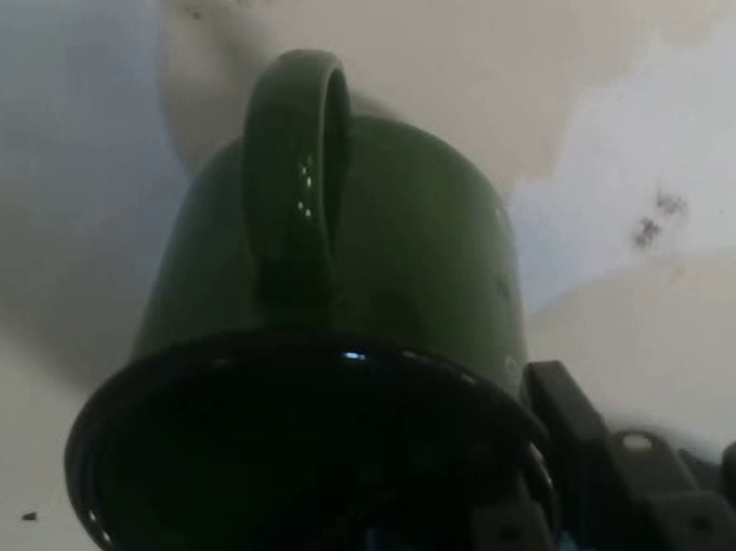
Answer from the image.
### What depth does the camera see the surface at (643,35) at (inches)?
9.0 inches.

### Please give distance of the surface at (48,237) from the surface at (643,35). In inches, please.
6.0 inches.

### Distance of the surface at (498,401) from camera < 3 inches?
No.

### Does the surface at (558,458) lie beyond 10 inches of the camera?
No.

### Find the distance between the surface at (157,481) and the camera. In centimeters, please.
17.5 centimeters.

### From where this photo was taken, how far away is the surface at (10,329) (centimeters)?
26.0 centimeters.

